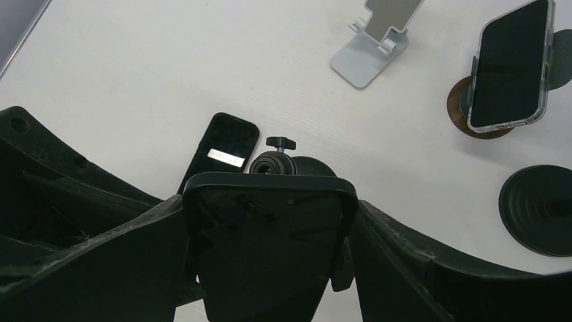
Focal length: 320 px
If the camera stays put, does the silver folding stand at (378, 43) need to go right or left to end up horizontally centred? left
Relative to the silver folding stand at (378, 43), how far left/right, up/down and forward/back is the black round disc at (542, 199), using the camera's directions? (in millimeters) 191 to the right / 206 down / 38 back
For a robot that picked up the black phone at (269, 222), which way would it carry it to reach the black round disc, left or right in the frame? right
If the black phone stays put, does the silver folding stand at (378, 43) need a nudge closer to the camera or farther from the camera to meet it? closer
